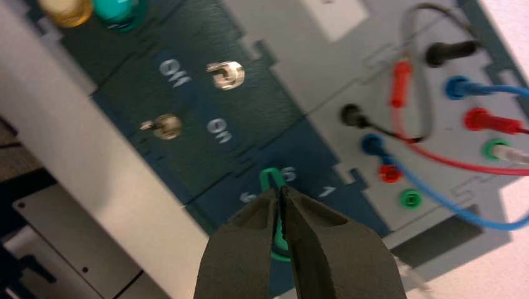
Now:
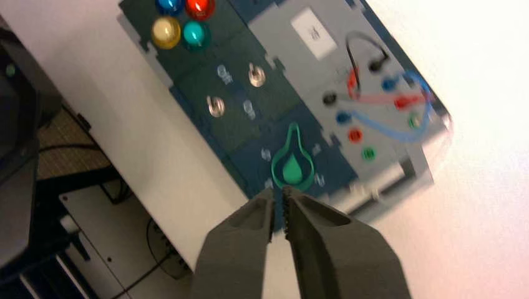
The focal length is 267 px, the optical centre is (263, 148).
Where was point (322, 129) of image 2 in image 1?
[336, 160]
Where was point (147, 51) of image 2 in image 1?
[44, 33]
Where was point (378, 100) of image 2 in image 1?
[435, 114]
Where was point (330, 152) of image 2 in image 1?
[348, 194]
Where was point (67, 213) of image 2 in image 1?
[25, 223]
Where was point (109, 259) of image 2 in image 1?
[85, 269]
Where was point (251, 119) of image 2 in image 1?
[223, 144]
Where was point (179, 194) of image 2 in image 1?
[146, 217]
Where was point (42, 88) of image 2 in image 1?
moved
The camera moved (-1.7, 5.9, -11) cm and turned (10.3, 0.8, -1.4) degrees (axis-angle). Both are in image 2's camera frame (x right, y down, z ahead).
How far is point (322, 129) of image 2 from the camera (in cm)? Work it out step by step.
Match in image 1: (336, 160)
Lens distortion: small
Corrected for the turn = (336, 160) rotated by (-10.3, -0.8, 1.4) degrees = (333, 211)
Shift in y = 211 - 129 = 82 px
Pixels from centre = 211 - 148 = 63 px
Depth = (focal length * move down - pixels from centre * move ahead) / shift = (267 * 5.9 - 63 * (-11)) / 82 = (1575.3 - (-693)) / 82 = 2268.3 / 82 = 27.7 cm
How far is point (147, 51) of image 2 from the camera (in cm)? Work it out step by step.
Match in image 1: (44, 33)
Lens distortion: small
Corrected for the turn = (44, 33) rotated by (-10.3, -0.8, 1.4) degrees = (53, 80)
Shift in x = 53 - 147 = -94 px
Pixels from centre = 53 - 263 = -210 px
Depth = (focal length * move right - pixels from centre * move ahead) / shift = (267 * (-1.7) - (-210) * (-11)) / (-94) = (-453.9 - 2310) / (-94) = -2763.9 / (-94) = 29.4 cm
